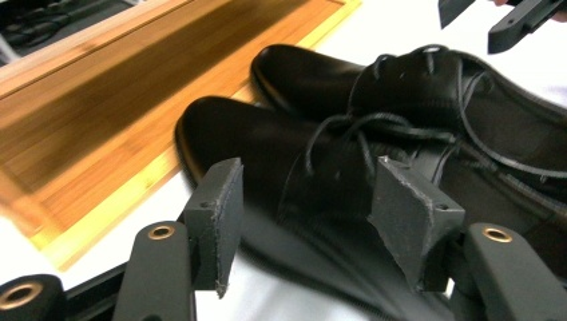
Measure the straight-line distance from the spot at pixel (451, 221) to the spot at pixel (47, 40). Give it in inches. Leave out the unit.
88.2
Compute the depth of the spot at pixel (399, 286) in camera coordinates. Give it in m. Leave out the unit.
0.152
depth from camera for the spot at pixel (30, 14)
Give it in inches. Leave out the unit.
69.5
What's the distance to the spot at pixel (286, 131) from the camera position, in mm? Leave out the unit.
199
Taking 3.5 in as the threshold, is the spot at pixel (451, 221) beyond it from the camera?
no
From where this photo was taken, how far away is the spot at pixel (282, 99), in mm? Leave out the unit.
261
